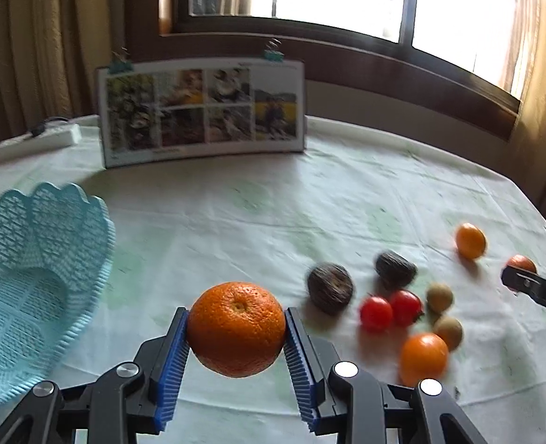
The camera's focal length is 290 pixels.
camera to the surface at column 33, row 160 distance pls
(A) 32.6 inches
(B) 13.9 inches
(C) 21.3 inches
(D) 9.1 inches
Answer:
B
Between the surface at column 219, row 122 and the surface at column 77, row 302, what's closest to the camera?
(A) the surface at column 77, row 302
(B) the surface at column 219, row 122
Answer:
A
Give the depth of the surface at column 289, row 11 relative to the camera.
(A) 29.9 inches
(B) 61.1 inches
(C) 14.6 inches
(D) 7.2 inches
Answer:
A
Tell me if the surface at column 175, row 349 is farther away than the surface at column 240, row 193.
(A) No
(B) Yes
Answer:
A
